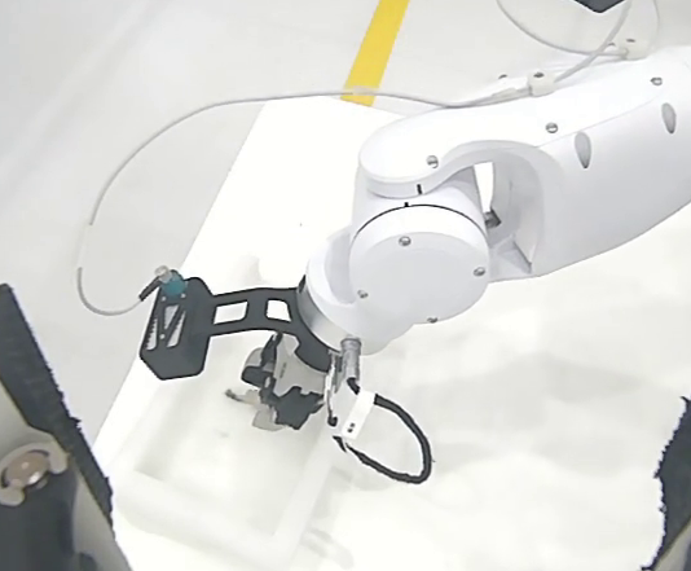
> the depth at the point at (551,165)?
30 cm.
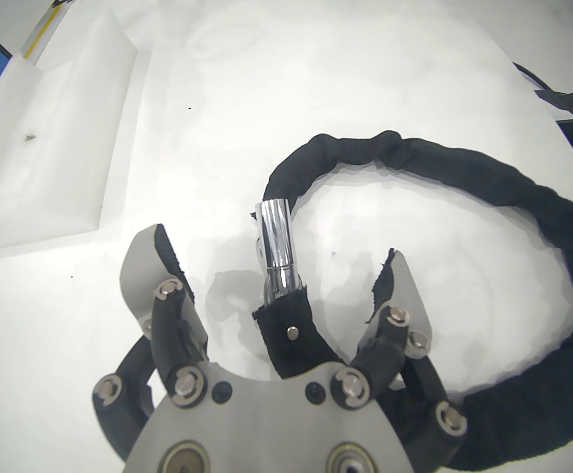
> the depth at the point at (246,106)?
19 cm.
